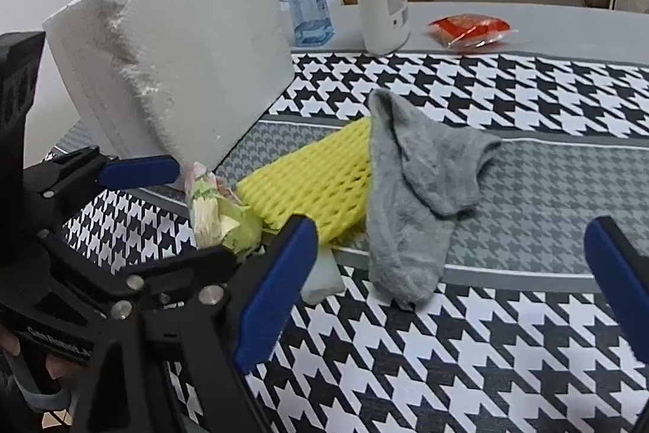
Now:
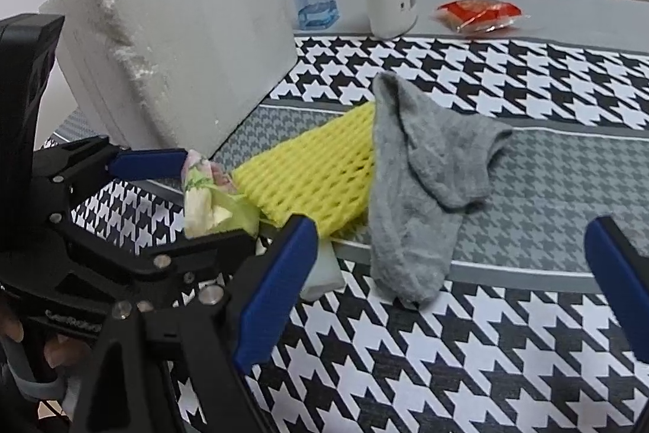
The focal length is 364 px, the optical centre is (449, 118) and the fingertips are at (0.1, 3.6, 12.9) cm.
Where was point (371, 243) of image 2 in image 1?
[369, 249]
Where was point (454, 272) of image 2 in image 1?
[447, 274]
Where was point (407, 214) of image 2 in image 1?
[402, 221]
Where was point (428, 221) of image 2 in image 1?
[422, 228]
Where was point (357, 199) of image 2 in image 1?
[355, 208]
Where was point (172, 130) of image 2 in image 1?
[176, 145]
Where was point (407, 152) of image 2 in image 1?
[401, 164]
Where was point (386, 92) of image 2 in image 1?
[380, 107]
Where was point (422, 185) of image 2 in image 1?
[415, 194]
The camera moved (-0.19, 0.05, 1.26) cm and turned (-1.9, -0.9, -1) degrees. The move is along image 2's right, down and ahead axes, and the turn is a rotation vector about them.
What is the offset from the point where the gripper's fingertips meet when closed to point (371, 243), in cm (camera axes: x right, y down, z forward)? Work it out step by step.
Match in image 1: (369, 249)
Lens distortion: too large to triangulate
Depth by eye: about 13.7 cm
Right of the camera: about -3.1 cm
Down from the camera: about 5.0 cm
Offset = (right, down, depth) - fingertips = (-3.1, 5.0, 13.7) - (0.1, 3.6, 12.9) = (-3.2, 1.4, 0.8) cm
Between the fingers? maybe
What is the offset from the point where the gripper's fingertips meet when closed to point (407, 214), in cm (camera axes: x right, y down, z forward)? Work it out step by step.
Match in image 1: (402, 221)
Lens distortion: small
Without the rotation = (402, 221) rotated by (1.9, 0.9, 1) degrees = (407, 207)
Shift in y = 207 - 214 = -7 px, too small to triangulate
Depth by eye: about 16.6 cm
Right of the camera = (x - centre x) * depth / focal length = (407 - 449) * 16.6 / 364 = -1.9 cm
Down from the camera = (y - centre y) * depth / focal length = (214 - 118) * 16.6 / 364 = 4.4 cm
Offset = (right, down, depth) - fingertips = (-1.9, 4.4, 16.6) - (0.1, 3.6, 12.9) = (-2.0, 0.8, 3.7) cm
Between the fingers? no
